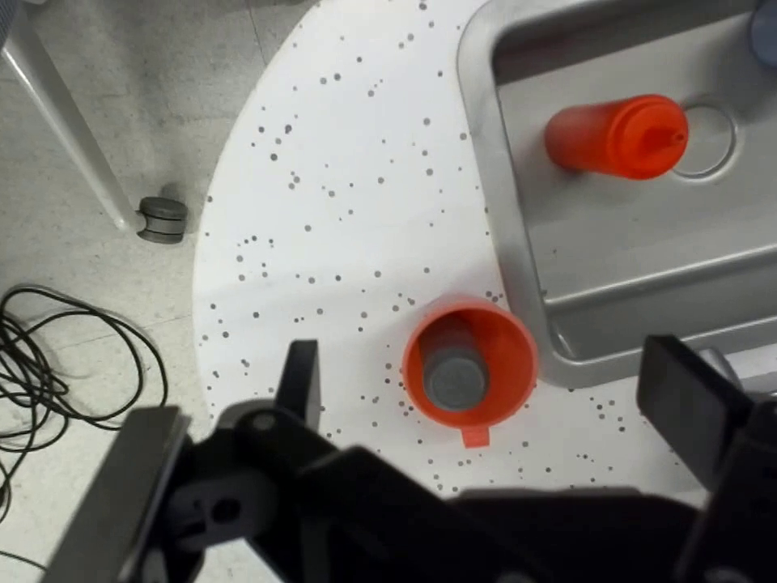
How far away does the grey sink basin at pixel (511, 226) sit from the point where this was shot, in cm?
25.9
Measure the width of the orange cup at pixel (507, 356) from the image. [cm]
5.4
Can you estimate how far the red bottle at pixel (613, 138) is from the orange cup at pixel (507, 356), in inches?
3.8
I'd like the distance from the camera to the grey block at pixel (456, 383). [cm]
22.7
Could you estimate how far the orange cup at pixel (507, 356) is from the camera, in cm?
24.3
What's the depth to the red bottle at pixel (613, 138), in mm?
233
